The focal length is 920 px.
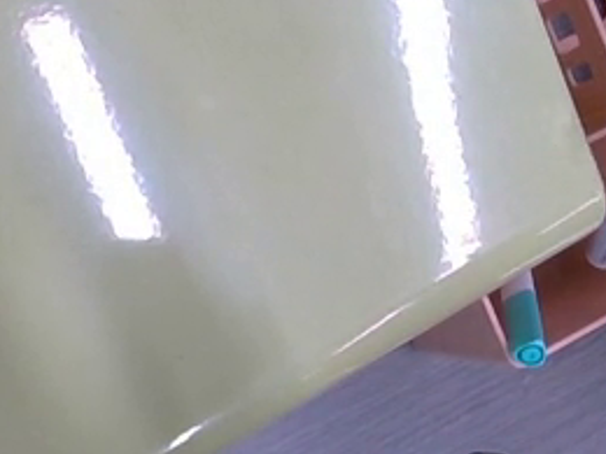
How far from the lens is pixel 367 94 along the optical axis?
0.212 meters

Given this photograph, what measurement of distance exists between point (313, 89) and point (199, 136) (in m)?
0.028

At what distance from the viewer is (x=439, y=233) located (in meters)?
0.220

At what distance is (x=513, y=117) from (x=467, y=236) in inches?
1.18

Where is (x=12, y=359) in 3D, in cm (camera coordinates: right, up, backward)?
(-6.1, -2.8, -18.7)

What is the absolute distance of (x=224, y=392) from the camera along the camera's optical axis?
0.203 meters

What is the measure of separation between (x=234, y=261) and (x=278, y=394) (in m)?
0.033

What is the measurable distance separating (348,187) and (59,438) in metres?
0.085

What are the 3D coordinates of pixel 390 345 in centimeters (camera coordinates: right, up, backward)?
(2.1, -2.9, -22.0)

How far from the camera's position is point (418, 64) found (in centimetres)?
21.6

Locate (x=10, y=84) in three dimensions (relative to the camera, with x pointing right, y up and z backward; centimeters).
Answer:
(-6.0, 2.9, -18.8)

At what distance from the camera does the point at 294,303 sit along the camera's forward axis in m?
0.208

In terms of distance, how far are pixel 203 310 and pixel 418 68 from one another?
0.242 ft

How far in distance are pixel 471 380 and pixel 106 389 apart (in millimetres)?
255

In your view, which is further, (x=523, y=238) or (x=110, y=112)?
(x=523, y=238)

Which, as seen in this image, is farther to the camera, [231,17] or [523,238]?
[523,238]

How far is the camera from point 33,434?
188 mm

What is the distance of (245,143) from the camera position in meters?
0.203

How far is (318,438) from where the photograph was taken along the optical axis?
0.395 metres

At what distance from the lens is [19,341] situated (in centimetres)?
18.8
